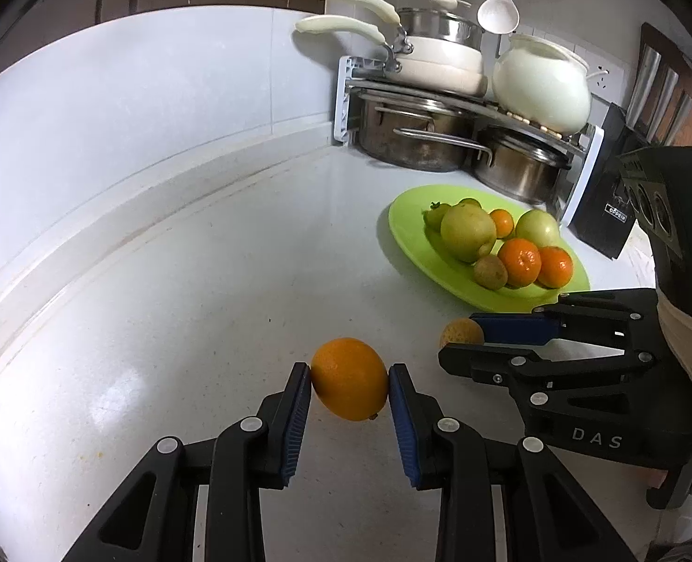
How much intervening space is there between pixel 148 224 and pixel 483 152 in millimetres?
468

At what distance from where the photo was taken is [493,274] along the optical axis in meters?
0.197

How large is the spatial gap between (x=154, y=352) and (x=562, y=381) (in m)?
0.224

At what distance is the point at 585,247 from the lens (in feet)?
1.016

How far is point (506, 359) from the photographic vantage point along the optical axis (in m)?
0.111

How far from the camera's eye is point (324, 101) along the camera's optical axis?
1.386 feet

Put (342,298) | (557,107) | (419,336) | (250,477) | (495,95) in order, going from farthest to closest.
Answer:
1. (495,95)
2. (557,107)
3. (342,298)
4. (419,336)
5. (250,477)

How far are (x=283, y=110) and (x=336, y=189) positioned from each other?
0.550ft

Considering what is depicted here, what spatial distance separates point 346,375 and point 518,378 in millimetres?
71

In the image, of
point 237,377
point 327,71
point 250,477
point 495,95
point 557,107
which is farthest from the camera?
point 327,71

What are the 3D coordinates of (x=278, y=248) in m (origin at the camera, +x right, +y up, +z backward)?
(-0.058, 0.029, -0.242)

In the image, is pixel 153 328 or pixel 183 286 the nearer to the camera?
pixel 153 328

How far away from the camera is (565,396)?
0.242ft

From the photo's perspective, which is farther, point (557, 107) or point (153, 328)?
point (557, 107)

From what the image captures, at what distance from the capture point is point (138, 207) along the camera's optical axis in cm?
24.2

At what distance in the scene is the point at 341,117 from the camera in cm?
42.1

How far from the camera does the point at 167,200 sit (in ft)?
0.886

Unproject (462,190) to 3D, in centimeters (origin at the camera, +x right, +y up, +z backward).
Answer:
(14.4, 11.4, -32.4)

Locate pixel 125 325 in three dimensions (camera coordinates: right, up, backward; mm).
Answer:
(-166, -30, -168)

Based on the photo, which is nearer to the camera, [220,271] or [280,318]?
[280,318]

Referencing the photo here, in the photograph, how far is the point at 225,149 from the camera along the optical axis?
31.4 cm

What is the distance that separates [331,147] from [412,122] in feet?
0.529

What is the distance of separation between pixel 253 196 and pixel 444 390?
0.923 feet
